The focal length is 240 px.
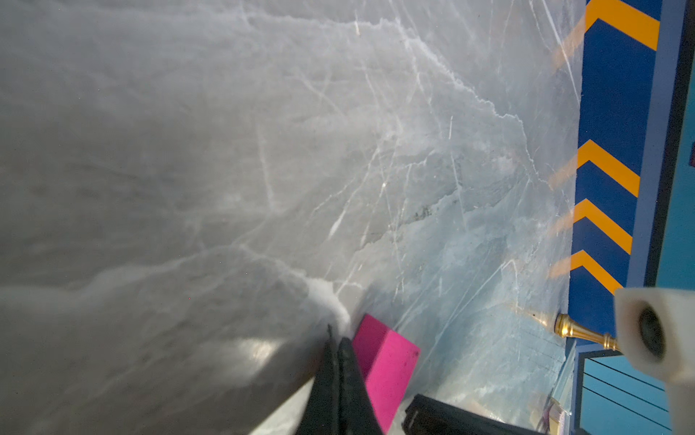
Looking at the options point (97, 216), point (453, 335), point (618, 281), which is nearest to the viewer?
point (97, 216)

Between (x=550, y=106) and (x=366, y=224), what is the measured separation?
0.242 metres

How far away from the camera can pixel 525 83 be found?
0.186 meters

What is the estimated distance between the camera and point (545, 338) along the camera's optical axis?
1.026 ft

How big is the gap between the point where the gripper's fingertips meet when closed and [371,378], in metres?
0.016

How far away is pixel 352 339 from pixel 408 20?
131 millimetres

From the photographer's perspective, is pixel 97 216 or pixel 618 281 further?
pixel 618 281

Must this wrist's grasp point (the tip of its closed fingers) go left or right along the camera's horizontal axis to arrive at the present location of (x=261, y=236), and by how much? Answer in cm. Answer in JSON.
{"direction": "left", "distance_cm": 2.5}

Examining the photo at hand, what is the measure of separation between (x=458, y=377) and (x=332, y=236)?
0.508 feet

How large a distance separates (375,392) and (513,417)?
0.277m

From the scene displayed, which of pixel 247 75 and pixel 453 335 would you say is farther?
pixel 453 335

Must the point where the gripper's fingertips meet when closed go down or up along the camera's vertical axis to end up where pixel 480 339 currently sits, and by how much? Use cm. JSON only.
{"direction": "down", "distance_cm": 4.1}

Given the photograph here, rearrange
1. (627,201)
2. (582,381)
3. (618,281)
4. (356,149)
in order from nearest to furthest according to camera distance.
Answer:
(356,149) → (627,201) → (618,281) → (582,381)

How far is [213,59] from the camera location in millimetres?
64

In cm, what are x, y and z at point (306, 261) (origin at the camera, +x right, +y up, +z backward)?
(-1.2, -1.6, -8.8)

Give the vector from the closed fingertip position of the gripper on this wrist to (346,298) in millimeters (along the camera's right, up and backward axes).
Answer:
(2, 18, -6)

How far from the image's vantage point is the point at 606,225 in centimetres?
36.6

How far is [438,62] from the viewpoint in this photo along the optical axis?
4.71 inches

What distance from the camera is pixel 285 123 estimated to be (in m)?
0.077

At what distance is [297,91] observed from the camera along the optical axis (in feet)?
0.258

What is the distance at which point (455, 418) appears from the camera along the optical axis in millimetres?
118

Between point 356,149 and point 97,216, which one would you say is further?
point 356,149

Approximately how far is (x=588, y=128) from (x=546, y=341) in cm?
28.2

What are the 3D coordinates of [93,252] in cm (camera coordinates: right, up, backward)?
(-5.5, -0.8, -5.5)

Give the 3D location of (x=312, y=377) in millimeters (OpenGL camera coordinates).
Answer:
(-11, -60, -95)

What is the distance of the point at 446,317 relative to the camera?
0.153 meters

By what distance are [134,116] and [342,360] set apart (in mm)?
86
